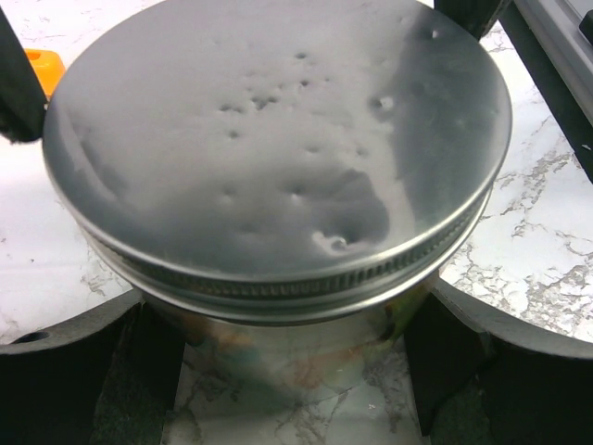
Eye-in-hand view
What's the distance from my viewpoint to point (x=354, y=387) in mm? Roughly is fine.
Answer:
129
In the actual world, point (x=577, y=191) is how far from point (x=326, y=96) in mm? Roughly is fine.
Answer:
174
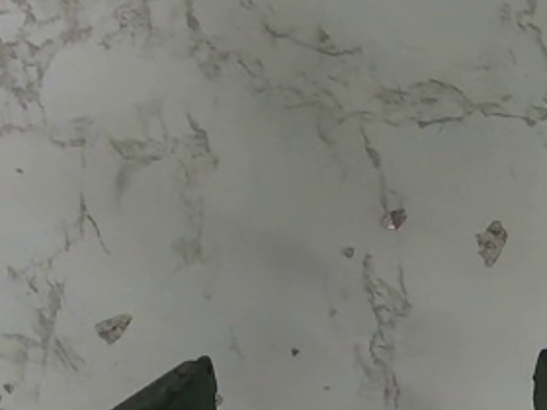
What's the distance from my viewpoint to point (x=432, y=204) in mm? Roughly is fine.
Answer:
189
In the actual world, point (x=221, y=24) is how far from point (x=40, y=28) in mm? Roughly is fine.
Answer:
49
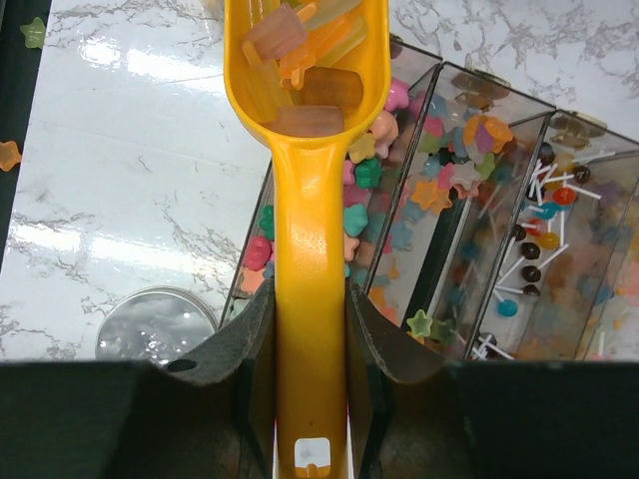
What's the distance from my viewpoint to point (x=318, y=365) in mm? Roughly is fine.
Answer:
121
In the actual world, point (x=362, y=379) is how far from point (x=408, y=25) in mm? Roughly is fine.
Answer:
292
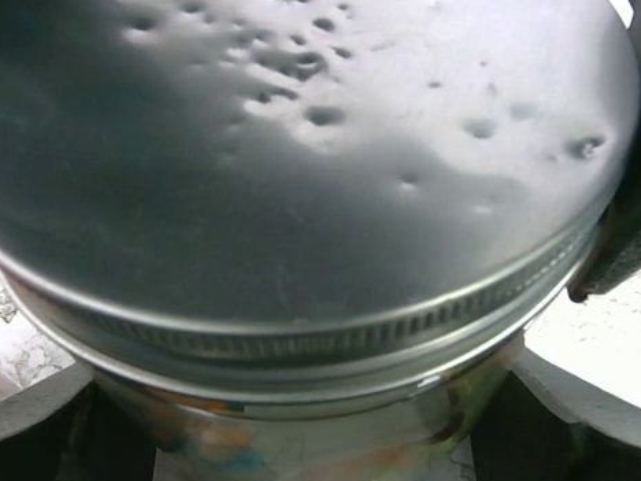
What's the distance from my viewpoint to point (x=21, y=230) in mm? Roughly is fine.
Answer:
52
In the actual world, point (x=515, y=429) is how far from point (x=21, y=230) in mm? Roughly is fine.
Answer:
88
